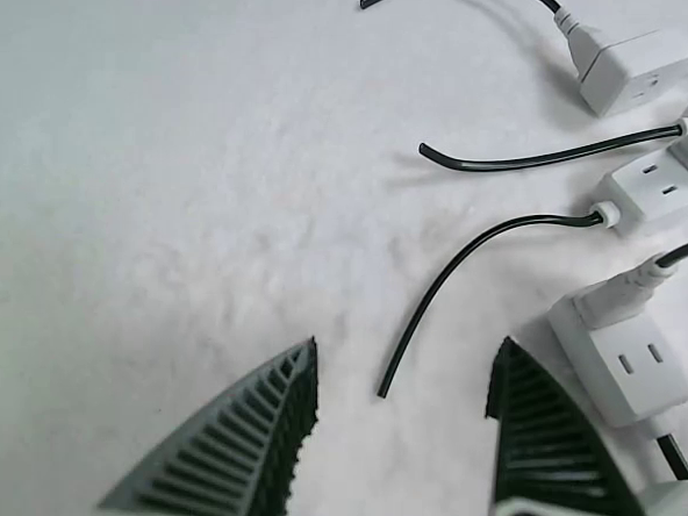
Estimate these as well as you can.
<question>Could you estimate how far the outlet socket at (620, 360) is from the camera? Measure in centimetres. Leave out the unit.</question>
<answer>17.1</answer>
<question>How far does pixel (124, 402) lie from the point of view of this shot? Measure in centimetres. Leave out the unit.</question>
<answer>17.5</answer>
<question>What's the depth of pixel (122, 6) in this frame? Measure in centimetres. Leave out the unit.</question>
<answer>24.2</answer>
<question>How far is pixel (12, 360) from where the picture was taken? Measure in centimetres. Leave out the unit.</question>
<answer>18.1</answer>
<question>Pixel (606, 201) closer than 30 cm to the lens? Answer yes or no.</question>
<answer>yes</answer>
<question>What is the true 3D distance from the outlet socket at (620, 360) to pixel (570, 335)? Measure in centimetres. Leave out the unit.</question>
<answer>1.7</answer>
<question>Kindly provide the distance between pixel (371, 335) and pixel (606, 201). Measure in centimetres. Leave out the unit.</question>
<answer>10.4</answer>
